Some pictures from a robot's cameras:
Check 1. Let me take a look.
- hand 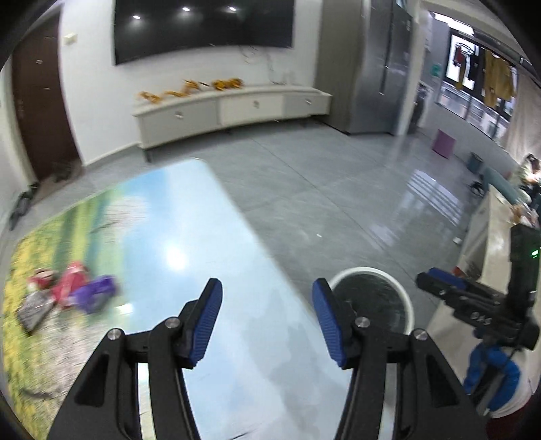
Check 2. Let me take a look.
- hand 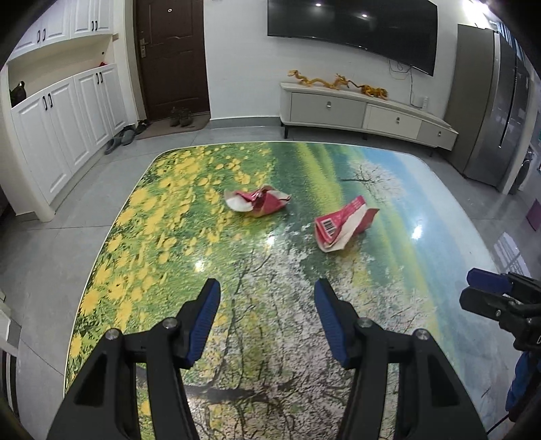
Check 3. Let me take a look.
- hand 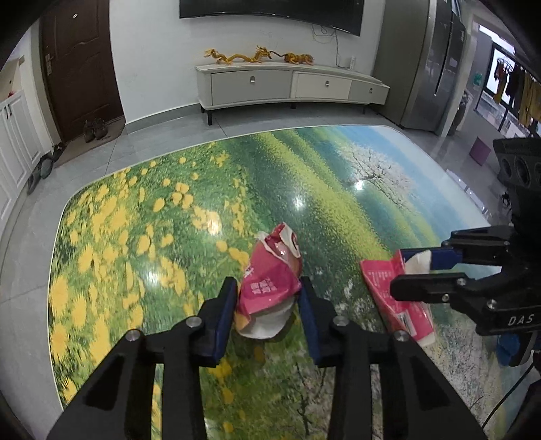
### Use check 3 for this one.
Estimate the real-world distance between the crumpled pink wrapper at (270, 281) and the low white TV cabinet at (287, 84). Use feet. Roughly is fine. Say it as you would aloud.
Five feet.

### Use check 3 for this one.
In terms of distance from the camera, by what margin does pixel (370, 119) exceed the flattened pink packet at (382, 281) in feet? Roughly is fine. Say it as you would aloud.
Five feet.

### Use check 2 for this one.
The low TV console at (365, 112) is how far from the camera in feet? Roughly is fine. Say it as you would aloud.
Four feet.

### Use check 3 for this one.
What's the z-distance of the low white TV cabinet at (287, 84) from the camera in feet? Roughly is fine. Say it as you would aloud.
Four feet.

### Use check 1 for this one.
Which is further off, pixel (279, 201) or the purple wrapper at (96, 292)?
Pixel (279, 201).

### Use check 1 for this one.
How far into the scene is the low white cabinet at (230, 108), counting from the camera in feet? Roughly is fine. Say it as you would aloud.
Five feet.

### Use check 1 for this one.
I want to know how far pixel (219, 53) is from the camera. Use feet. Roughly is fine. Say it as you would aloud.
Four feet.

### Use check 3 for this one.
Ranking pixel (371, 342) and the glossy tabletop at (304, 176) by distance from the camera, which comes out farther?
The glossy tabletop at (304, 176).

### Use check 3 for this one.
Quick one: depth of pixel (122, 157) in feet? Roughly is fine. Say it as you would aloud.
Three feet.

